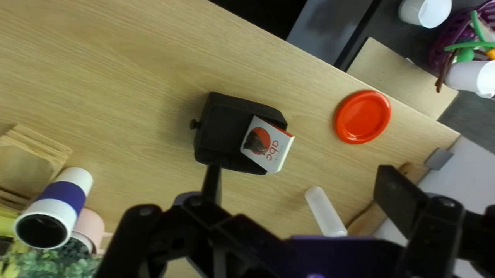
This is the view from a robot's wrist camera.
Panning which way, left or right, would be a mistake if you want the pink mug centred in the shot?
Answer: Right
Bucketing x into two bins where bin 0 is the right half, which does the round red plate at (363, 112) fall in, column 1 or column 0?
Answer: Column 0
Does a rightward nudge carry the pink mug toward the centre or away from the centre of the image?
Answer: Toward the centre
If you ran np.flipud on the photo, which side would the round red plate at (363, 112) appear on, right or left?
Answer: Right
